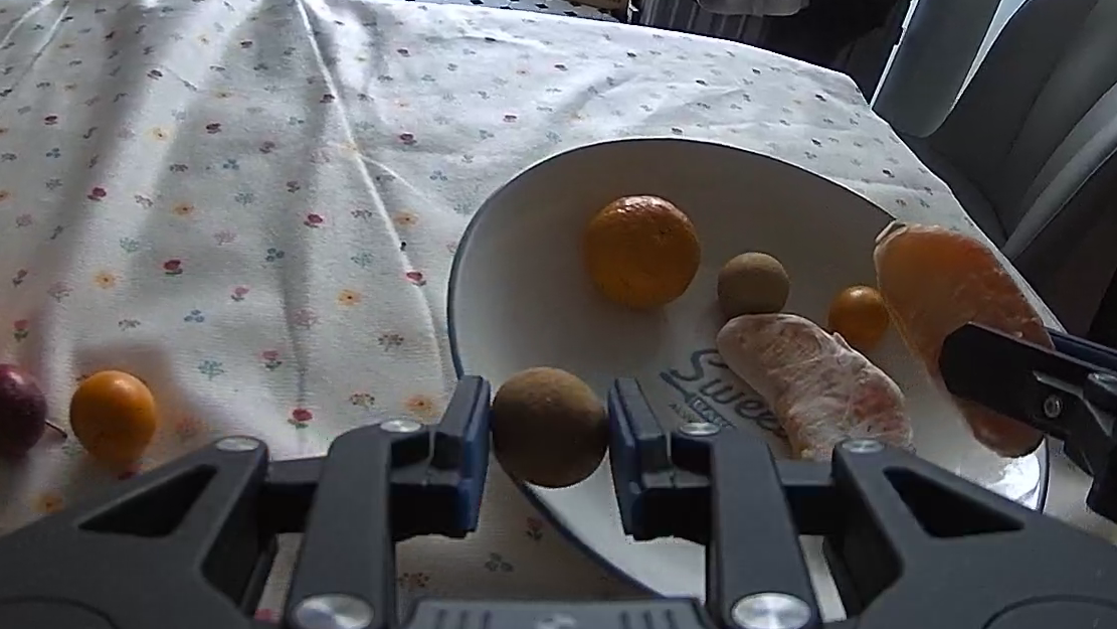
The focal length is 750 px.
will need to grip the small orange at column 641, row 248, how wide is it 0.039m
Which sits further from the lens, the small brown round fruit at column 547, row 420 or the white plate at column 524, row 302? The white plate
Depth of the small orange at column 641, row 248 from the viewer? 0.248m
